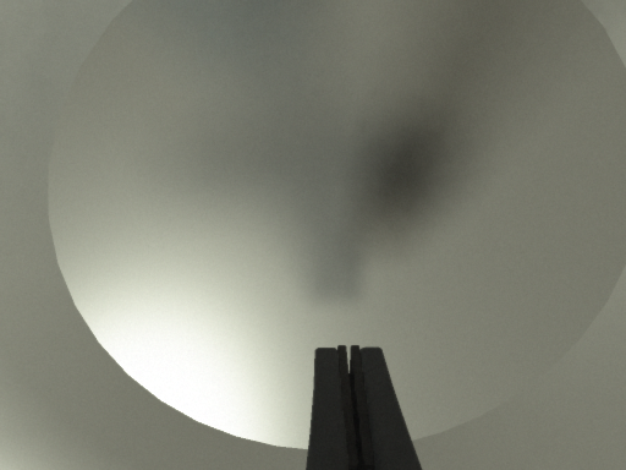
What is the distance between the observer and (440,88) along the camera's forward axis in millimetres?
123

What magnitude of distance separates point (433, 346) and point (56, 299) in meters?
0.094

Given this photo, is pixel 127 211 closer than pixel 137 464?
Yes

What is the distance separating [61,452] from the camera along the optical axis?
0.154 metres

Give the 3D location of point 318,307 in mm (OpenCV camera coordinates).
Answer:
(1, 18, 147)

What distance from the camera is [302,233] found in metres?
0.137

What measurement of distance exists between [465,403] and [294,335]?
0.174 ft

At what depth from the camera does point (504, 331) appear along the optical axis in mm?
153

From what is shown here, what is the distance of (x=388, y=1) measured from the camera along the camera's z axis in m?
0.115

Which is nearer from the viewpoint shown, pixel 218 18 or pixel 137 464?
pixel 218 18

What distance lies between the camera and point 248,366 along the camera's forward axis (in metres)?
0.155

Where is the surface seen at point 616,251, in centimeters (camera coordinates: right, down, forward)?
(7.3, 0.4, 14.3)

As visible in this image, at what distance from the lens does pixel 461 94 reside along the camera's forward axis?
12.4 centimetres

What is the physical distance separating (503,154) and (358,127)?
33 mm

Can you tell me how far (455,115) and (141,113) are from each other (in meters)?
0.066

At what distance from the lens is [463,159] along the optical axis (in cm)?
13.1

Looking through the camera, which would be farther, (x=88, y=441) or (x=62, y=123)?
(x=88, y=441)
